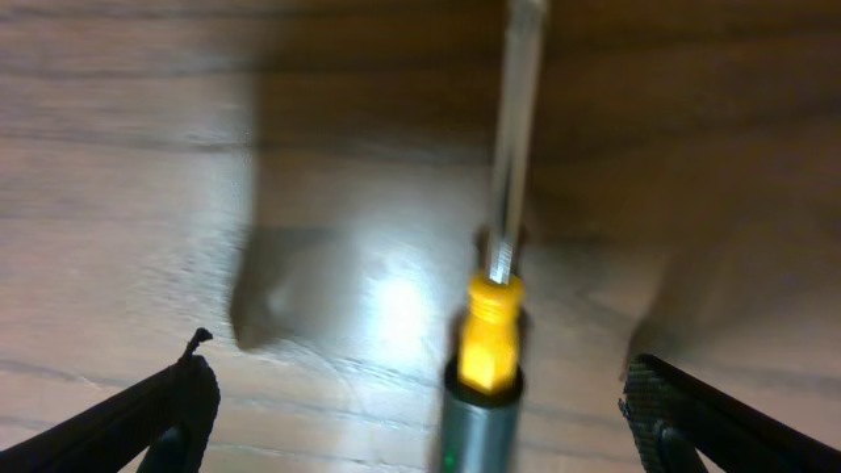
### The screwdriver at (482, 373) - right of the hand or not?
Yep.

